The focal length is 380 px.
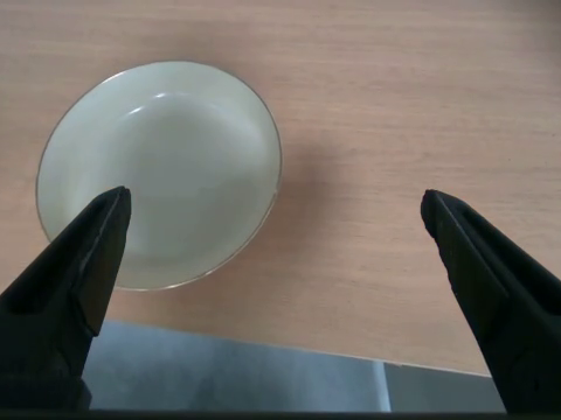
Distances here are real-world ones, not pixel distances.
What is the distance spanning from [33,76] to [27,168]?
3.14 inches

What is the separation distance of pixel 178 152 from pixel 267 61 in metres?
0.092

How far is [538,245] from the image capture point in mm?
217

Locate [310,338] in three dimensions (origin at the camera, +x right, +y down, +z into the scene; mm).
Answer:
(15, 66, 199)

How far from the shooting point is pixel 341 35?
27.9cm

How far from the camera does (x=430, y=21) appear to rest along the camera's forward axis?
28.3cm

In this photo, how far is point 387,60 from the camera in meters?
0.269

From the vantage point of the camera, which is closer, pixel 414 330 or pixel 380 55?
pixel 414 330

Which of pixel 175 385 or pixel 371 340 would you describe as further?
pixel 175 385

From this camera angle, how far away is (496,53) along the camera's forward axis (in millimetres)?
270

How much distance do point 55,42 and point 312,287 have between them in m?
0.265

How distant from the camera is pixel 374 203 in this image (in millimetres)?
227

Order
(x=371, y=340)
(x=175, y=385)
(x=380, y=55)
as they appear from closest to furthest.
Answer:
(x=371, y=340)
(x=380, y=55)
(x=175, y=385)

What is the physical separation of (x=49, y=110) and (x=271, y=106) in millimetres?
155

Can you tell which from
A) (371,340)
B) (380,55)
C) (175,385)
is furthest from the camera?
(175,385)

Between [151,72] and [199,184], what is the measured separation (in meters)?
0.082

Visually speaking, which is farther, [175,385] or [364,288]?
[175,385]

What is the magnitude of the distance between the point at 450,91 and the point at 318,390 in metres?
0.800

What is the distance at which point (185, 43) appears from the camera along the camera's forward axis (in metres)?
0.279

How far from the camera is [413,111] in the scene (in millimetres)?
252

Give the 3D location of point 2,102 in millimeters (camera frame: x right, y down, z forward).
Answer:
(-199, -78, 261)

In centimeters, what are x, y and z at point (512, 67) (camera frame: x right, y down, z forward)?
(15.1, -9.4, 26.5)

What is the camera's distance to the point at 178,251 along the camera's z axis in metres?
0.215
